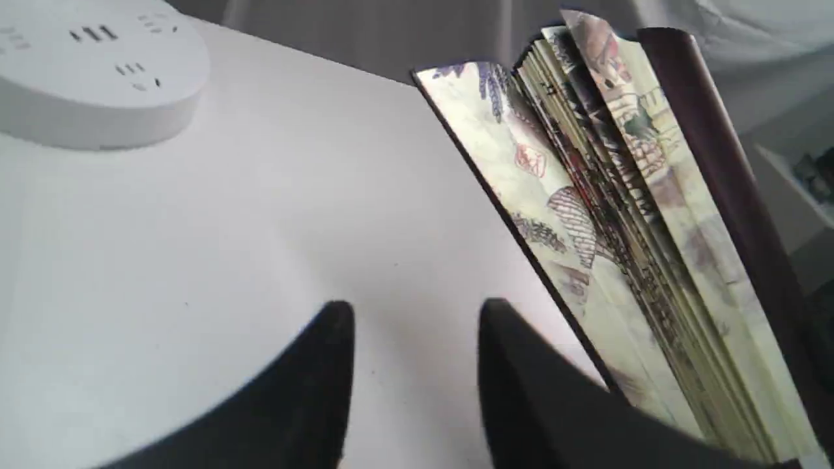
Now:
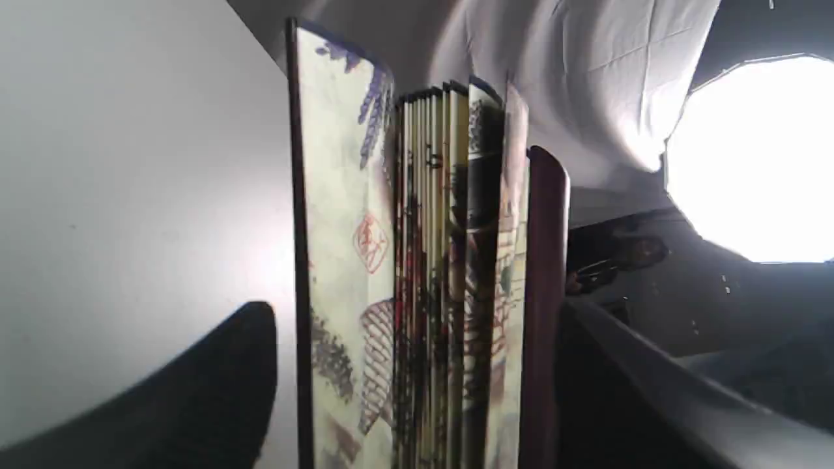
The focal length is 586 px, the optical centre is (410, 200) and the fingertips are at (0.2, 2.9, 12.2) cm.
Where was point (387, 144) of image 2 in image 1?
[512, 99]
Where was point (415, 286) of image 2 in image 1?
[583, 171]
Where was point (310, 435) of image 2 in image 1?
[544, 274]
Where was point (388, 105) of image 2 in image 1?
[501, 77]
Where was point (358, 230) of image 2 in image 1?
[517, 157]
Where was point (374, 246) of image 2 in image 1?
[534, 161]
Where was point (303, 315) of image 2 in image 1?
[503, 214]
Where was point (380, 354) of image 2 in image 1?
[575, 220]
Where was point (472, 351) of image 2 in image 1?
[635, 186]
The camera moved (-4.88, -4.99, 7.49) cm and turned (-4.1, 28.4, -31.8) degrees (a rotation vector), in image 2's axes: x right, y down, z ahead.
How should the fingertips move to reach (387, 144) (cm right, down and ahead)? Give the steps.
In image 1: (512, 99)
Lens distortion: small
With the camera's turn undone = (512, 99) rotated by (4.1, -28.4, 31.8) degrees = (281, 45)
Shift in x = 281 - 387 = -106 px
Pixels from centre = 281 - 410 = -129 px
Depth = (focal length × move right - pixels from centre × move ahead) / shift = (586 × (-4.88) - (-129) × 7.49) / (-106) = (-2859.68 - (-966.21)) / (-106) = -1893.47 / (-106) = 17.9 cm
Right of the camera = (x - centre x) × depth / focal length = (387 - 410) × 17.9 / 586 = -0.7 cm
Down from the camera = (y - centre y) × depth / focal length = (144 - 200) × 17.9 / 586 = -1.7 cm
From the fingertips = (right, down, depth) - fingertips = (-0.7, -1.7, 17.9) - (0.2, 2.9, 12.2) = (-0.9, -4.6, 5.7) cm
Is that point where the fingertips would close? no
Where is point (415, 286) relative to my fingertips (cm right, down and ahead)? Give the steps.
In image 1: (583, 171)
Lens distortion: small
With the camera's turn undone = (583, 171) rotated by (4.1, -28.4, 31.8) degrees = (302, 146)
Shift in y = 146 - 286 = -140 px
Pixels from centre = 146 - 200 = -54 px
Depth = (focal length × move down - pixels from centre × move ahead) / shift = (586 × (-4.99) - (-54) × 7.49) / (-140) = (-2924.14 - (-404.46)) / (-140) = -2519.68 / (-140) = 18.0 cm
Right of the camera = (x - centre x) × depth / focal length = (415 - 410) × 18.0 / 586 = 0.2 cm
Down from the camera = (y - centre y) × depth / focal length = (286 - 200) × 18.0 / 586 = 2.6 cm
From the fingertips = (right, down, depth) - fingertips = (0.2, 2.6, 18.0) - (0.2, 2.9, 12.2) = (0.0, -0.3, 5.8) cm
Is that point where the fingertips would close? no
